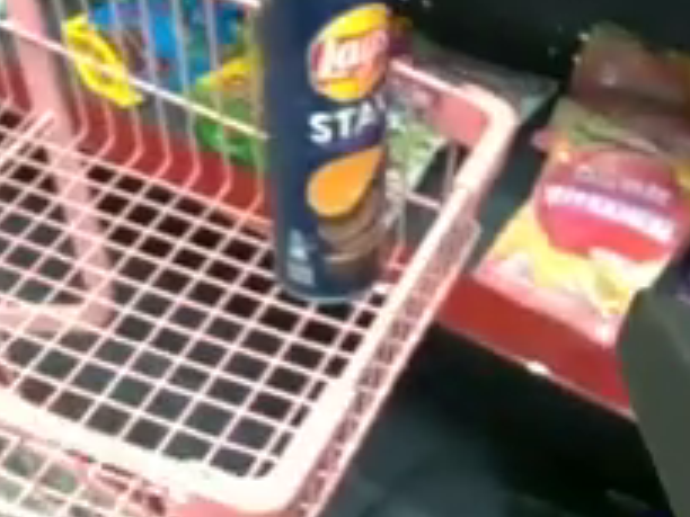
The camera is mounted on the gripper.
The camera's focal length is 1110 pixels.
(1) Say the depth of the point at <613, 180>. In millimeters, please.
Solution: 875
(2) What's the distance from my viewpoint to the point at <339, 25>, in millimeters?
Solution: 540
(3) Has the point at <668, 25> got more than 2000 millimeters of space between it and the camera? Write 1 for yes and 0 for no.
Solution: 0
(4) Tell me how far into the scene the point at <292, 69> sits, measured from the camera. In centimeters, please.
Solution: 55.7
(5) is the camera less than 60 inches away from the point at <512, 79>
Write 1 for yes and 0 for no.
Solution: 1
